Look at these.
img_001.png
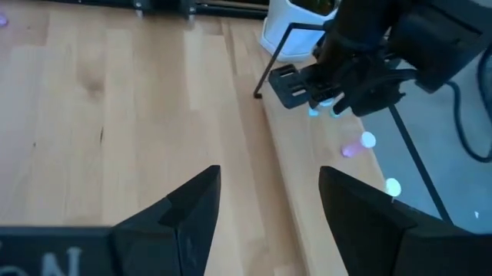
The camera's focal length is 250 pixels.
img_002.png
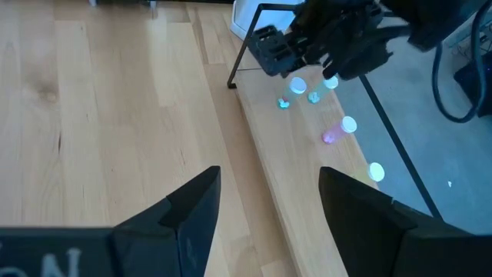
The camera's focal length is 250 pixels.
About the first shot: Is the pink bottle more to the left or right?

right

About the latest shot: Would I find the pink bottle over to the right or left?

right

